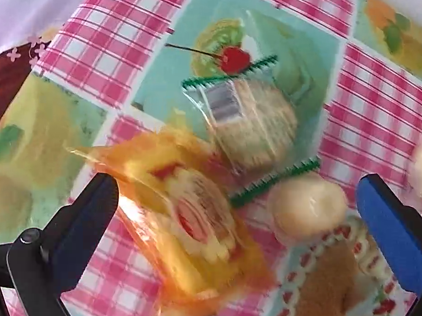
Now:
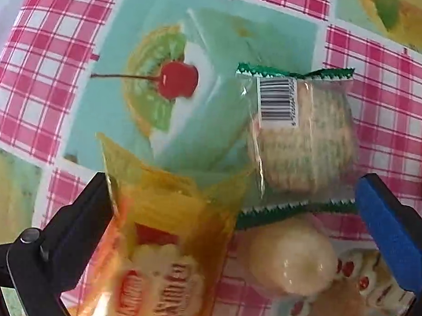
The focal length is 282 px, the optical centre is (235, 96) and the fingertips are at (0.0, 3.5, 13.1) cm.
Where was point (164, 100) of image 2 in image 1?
[223, 74]
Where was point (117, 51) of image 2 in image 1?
[188, 30]
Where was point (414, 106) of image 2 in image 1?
[405, 114]
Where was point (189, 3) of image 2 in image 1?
[247, 6]
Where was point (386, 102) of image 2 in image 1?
[384, 107]
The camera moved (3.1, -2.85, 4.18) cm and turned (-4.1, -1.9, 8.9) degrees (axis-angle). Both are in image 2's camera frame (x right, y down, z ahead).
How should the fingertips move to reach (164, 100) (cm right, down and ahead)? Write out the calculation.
Same point in image 1: (223, 74)
Lens distortion: small
Without the rotation = (223, 74) rotated by (4.1, 1.9, -8.9) degrees = (227, 55)
Disparity in x = 227 − 164 = 63 px
Pixels from centre = 227 − 235 = -8 px
Depth = (focal length × move right − pixels from centre × move ahead) ÷ disparity = (282 × 3.1 − (-8) × 4.18) ÷ 63 = (874.2 − (-33.44)) ÷ 63 = 907.64 ÷ 63 = 14.4 cm
Right of the camera = (x − centre x) × depth ÷ focal length = (164 − 235) × 14.4 ÷ 282 = -3.6 cm
Down from the camera = (y − centre y) × depth ÷ focal length = (100 − 96) × 14.4 ÷ 282 = 0.2 cm
From the fingertips = (right, down, depth) − fingertips = (-3.6, 0.2, 14.4) − (0.0, 3.5, 13.1) = (-3.6, -3.3, 1.3) cm
Between the fingers? no
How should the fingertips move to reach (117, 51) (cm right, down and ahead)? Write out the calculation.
Same point in image 1: (188, 30)
Lens distortion: too large to triangulate
Depth by eye ≈ 14.1 cm
Right of the camera ≈ -6.3 cm
Down from the camera ≈ -2.4 cm
From the fingertips = (right, down, depth) − fingertips = (-6.3, -2.4, 14.1) − (0.0, 3.5, 13.1) = (-6.3, -5.9, 1.0) cm
Between the fingers? no
